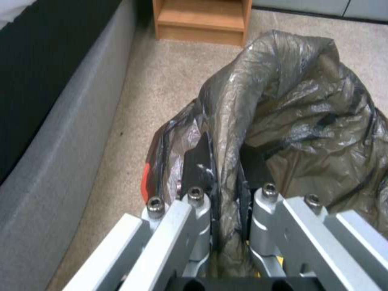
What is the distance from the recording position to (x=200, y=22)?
2.751 ft

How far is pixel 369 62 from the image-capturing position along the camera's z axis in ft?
2.809

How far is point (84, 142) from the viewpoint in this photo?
46.3cm

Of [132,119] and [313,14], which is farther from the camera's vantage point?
[313,14]

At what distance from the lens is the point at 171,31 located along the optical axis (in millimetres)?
868

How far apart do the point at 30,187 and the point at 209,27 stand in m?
0.752

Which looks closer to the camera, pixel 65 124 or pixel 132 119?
pixel 65 124

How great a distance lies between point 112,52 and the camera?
0.599m

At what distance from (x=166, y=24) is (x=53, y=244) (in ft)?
2.397

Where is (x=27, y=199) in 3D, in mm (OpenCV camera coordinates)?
(-272, 65, 319)

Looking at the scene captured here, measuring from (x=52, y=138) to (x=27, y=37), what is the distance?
0.133m

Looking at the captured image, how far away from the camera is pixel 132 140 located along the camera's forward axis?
60.3 cm

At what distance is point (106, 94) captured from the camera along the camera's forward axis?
56.0 cm

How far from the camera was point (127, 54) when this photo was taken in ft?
2.493

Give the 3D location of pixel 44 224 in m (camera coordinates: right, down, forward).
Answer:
(-0.276, 0.108, 0.364)

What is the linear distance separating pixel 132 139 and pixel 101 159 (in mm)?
98

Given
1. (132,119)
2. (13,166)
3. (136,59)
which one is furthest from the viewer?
(136,59)

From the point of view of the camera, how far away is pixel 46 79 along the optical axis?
351 millimetres

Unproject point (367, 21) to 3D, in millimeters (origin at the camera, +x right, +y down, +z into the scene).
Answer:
(923, -501, 1037)

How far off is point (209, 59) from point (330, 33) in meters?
0.646

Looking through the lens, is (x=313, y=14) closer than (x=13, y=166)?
No

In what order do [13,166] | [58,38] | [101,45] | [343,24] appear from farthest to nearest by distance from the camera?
[343,24], [101,45], [58,38], [13,166]
